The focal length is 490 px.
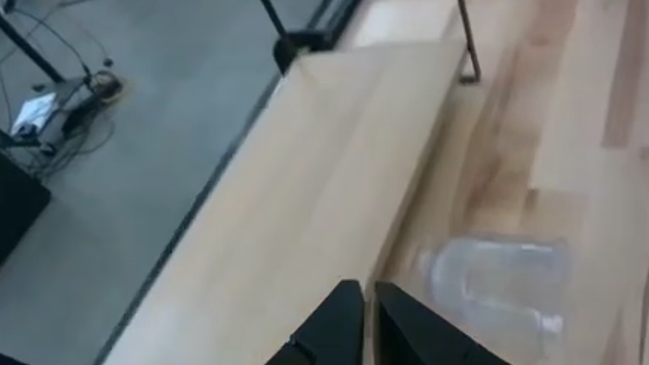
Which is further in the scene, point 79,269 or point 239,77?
point 239,77

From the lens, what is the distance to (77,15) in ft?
13.923

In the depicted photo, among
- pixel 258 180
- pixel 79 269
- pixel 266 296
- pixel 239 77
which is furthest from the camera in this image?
pixel 239 77

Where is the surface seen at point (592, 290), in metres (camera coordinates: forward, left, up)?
(0.324, -0.180, -0.073)

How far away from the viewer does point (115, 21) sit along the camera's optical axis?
12.654ft

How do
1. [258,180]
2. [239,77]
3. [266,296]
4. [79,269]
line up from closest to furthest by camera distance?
[266,296] < [258,180] < [79,269] < [239,77]

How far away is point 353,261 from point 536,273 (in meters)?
0.132

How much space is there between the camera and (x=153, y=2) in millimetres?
3834

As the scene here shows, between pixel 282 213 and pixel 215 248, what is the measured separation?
0.070 metres

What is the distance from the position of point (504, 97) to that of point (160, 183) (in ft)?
6.495

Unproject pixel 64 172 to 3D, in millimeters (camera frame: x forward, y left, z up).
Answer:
(2664, 1426, 52)

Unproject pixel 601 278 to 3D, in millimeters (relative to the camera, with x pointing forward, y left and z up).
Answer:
(328, -188, -65)

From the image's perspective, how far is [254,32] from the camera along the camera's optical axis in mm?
2851

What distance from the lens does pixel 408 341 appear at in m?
0.073

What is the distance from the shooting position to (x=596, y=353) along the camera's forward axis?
0.978 ft

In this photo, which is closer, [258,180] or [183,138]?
[258,180]

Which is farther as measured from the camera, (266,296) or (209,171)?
(209,171)

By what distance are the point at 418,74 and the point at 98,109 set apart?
2.948m

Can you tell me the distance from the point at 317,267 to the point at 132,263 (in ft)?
5.741

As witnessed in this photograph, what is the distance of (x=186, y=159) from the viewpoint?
2.262 metres

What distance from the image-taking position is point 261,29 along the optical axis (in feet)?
9.303

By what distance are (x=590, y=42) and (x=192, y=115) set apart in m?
2.241

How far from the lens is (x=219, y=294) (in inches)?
15.61
